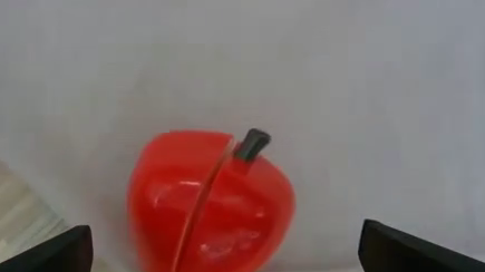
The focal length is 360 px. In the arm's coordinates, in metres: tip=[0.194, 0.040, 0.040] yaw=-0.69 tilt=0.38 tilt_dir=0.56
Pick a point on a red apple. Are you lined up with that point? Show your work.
Red apple: pixel (210, 214)
Going straight down, the gripper lands at: (217, 233)
Offset right in the picture ≈ -0.003 m
Offset up in the picture ≈ 0.007 m
Picture right, in the arm's axes = (cos(yaw), sin(yaw)) = (cos(-0.69), sin(-0.69)) = (0.771, -0.637)
Picture up, in the arm's axes = (-sin(yaw), cos(yaw)) = (0.637, 0.771)
Move = offset right · picture right + offset up · picture up = -0.003 · (0.771, -0.637) + 0.007 · (0.637, 0.771) = (0.002, 0.007) m
New position = tip + move = (0.194, 0.040) + (0.002, 0.007) = (0.196, 0.047) m
Length of the move = √(0.002² + 0.007²) = 0.007 m
Lined up (within 0.02 m)? 0.007 < 0.02, so yes
